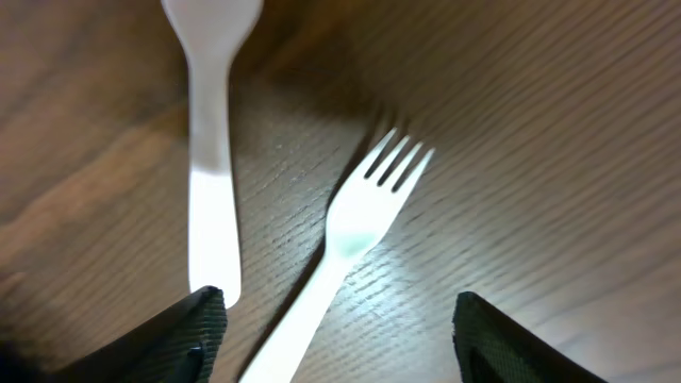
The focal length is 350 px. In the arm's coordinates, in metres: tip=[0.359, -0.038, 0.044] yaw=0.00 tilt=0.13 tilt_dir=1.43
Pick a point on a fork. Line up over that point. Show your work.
Fork: at (367, 202)
Spot straight below the gripper: (335, 233)
Gap right in the image ≈ 0.013 m
Gap up in the image ≈ 0.014 m
Image right, in the arm's axes = (cos(yaw), sin(yaw)) = (cos(0.00), sin(0.00)) = (1.000, 0.000)
Image up, in the arm's axes = (-sin(yaw), cos(yaw)) = (0.000, 1.000)
Move = gap right * image right + gap up * image up = 0.013 * (1.000, 0.000) + 0.014 * (0.000, 1.000) = (0.013, 0.014) m
New position = tip + move = (0.359, -0.038) + (0.013, 0.014) = (0.372, -0.024) m
Distance to move = sqrt(0.013^2 + 0.014^2) = 0.019 m
Lined up before moving (within 0.02 m)? 0.019 < 0.02, so yes
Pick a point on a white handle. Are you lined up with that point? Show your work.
White handle: at (272, 366)
Spot straight below the gripper: (335, 233)
Gap right in the image ≈ -0.031 m
Gap up in the image ≈ -0.075 m
Image right, in the arm's axes = (cos(yaw), sin(yaw)) = (cos(0.00), sin(0.00)) = (1.000, 0.000)
Image up, in the arm's axes = (-sin(yaw), cos(yaw)) = (0.000, 1.000)
Move = gap right * image right + gap up * image up = -0.031 * (1.000, 0.000) + (-0.075) * (0.000, 1.000) = (-0.031, -0.075) m
New position = tip + move = (0.359, -0.038) + (-0.031, -0.075) = (0.328, -0.113) m
Distance to move = sqrt((-0.031)^2 + (-0.075)^2) = 0.081 m
Lined up (within 0.02 m)? 0.081 >= 0.02, so no
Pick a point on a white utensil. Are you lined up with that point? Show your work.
White utensil: at (214, 22)
Spot straight below the gripper: (335, 233)
Gap right in the image ≈ -0.043 m
Gap up in the image ≈ 0.081 m
Image right, in the arm's axes = (cos(yaw), sin(yaw)) = (cos(0.00), sin(0.00)) = (1.000, 0.000)
Image up, in the arm's axes = (-sin(yaw), cos(yaw)) = (0.000, 1.000)
Move = gap right * image right + gap up * image up = -0.043 * (1.000, 0.000) + 0.081 * (0.000, 1.000) = (-0.043, 0.081) m
New position = tip + move = (0.359, -0.038) + (-0.043, 0.081) = (0.316, 0.043) m
Distance to move = sqrt((-0.043)^2 + 0.081^2) = 0.092 m
Lined up (within 0.02 m)? 0.092 >= 0.02, so no
